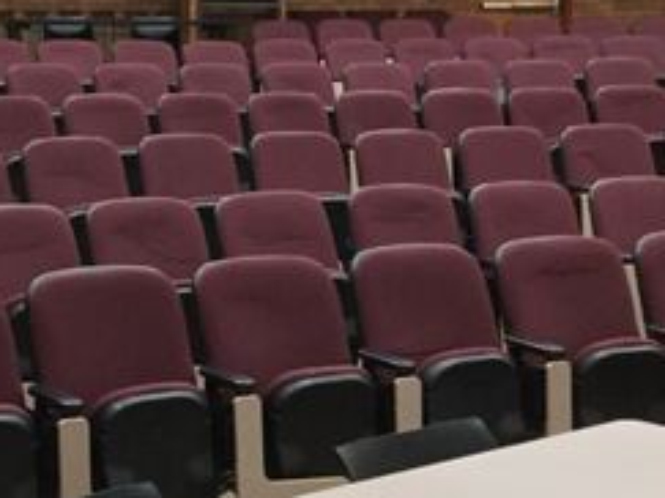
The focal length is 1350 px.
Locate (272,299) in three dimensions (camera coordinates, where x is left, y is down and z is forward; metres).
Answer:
(0.17, 0.14, 3.71)

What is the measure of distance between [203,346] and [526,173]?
2450mm

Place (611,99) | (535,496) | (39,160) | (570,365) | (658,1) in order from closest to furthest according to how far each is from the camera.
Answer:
1. (535,496)
2. (570,365)
3. (39,160)
4. (611,99)
5. (658,1)

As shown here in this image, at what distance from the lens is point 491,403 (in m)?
3.70

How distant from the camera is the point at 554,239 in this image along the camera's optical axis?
13.8 feet

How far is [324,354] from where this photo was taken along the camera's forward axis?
372cm

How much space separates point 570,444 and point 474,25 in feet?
28.8

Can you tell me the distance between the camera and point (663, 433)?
2548 mm

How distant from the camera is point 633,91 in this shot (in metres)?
7.06

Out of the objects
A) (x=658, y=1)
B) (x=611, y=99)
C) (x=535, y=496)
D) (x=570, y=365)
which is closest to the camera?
(x=535, y=496)

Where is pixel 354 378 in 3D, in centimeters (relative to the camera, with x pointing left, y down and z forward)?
(-5, 33, 351)

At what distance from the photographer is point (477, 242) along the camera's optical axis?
15.8 feet

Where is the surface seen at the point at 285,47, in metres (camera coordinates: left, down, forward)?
(0.31, -1.31, 8.82)

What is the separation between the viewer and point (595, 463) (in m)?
2.34

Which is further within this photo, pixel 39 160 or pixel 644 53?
pixel 644 53

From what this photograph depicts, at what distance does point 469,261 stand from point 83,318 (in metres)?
1.22

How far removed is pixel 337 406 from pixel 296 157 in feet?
7.19

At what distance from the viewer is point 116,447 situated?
3.13 m

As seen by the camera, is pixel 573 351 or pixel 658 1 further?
pixel 658 1

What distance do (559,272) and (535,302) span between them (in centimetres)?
13

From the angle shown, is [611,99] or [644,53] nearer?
[611,99]

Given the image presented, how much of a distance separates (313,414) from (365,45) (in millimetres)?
5928

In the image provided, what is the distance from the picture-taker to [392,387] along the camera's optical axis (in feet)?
11.9
